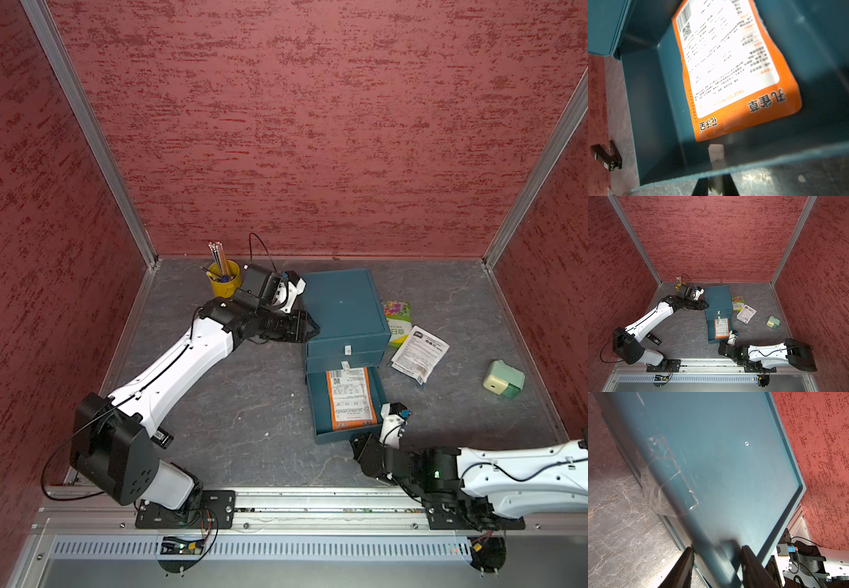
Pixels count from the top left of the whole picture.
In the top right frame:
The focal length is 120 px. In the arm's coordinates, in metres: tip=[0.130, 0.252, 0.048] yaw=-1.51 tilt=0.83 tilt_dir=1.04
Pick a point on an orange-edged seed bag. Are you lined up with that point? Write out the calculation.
Orange-edged seed bag: pixel (730, 67)
Going straight down, the gripper lands at: (739, 163)
Offset right in the picture ≈ -0.005 m
Offset up in the picture ≈ 0.085 m
Picture right, in the arm's axes = (cos(yaw), sin(yaw)) = (cos(-1.51), sin(-1.51)) = (0.061, -0.998)
Picture up, in the arm's axes = (-sin(yaw), cos(yaw)) = (0.998, 0.061)
Move = offset right × picture right + offset up × picture up = -0.005 × (0.061, -0.998) + 0.085 × (0.998, 0.061) = (0.085, 0.010) m
New position = tip + move = (0.130, 0.252) + (0.085, 0.010) = (0.215, 0.262) m
Length of the move = √(0.085² + 0.010²) = 0.086 m
Lined up (within 0.02 m)? 0.086 ≥ 0.02, so no
